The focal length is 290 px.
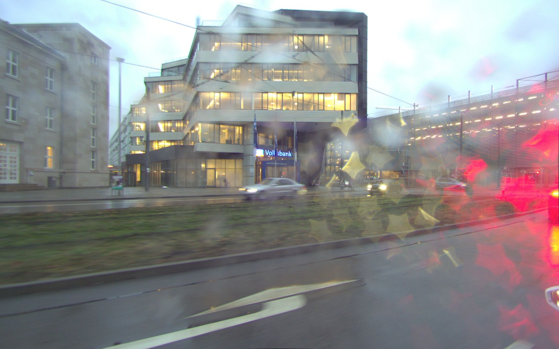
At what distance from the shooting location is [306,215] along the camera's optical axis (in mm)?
10037

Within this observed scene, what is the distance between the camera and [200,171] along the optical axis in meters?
39.9

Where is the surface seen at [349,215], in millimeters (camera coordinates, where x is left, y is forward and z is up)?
(-2419, 10158, -1308)

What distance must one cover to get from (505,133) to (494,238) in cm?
8402

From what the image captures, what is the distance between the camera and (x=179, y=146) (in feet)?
129

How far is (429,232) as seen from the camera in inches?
315

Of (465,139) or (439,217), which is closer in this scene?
(439,217)

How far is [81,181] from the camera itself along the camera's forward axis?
93.8ft

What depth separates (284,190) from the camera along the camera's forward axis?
19803mm

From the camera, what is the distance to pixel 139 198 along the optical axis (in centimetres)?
1713

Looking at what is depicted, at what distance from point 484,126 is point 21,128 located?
9209 centimetres

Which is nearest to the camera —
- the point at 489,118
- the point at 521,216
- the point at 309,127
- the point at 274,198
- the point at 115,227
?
the point at 115,227

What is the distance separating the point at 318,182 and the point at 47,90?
108 feet

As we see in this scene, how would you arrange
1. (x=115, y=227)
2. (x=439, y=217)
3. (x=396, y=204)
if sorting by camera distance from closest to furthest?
(x=115, y=227), (x=439, y=217), (x=396, y=204)

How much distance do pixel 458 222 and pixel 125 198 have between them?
16.5 m

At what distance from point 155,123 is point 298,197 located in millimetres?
46557

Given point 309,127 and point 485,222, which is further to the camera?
point 309,127

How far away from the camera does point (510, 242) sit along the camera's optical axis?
6.61 metres

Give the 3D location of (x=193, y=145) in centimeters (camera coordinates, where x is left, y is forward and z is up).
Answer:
(1210, 3921, 413)

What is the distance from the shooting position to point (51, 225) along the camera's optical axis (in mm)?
7944

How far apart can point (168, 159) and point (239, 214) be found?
1373 inches

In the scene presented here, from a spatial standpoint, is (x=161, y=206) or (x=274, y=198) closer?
(x=161, y=206)

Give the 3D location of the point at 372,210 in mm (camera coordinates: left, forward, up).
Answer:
(-3648, 11552, -1327)
